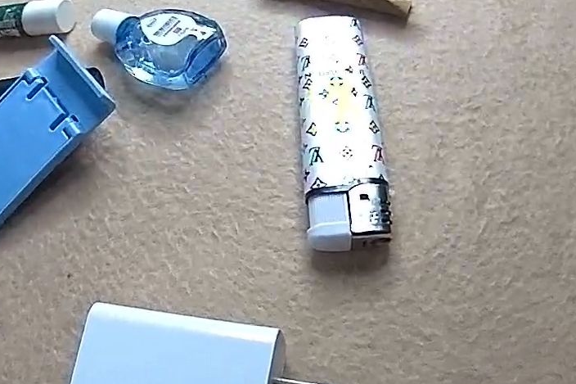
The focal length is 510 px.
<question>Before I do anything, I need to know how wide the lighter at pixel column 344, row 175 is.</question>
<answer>About 0.9 in.</answer>
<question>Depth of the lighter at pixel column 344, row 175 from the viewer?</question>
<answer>It's roughly 5.1 in from the lens.</answer>
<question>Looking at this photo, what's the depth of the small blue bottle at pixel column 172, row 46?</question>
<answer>Estimated at 5.9 in.</answer>
